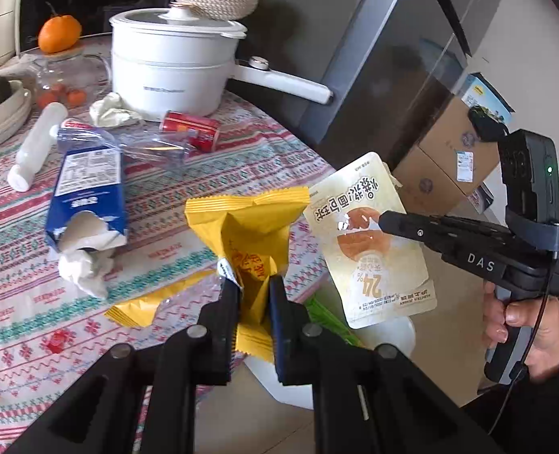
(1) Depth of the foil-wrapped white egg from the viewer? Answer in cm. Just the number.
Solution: Not in view.
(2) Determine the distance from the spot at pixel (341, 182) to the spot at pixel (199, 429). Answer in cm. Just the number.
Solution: 51.8
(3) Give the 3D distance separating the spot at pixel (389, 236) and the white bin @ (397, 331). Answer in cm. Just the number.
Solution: 30.8
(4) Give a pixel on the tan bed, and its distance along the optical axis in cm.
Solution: Not found.
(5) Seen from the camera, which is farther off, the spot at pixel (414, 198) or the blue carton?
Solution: spot at pixel (414, 198)
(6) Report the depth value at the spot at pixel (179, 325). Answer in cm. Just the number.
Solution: 21.1
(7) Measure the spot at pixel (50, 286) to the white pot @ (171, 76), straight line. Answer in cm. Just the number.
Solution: 31.8
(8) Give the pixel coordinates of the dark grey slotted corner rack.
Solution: Not in this picture.
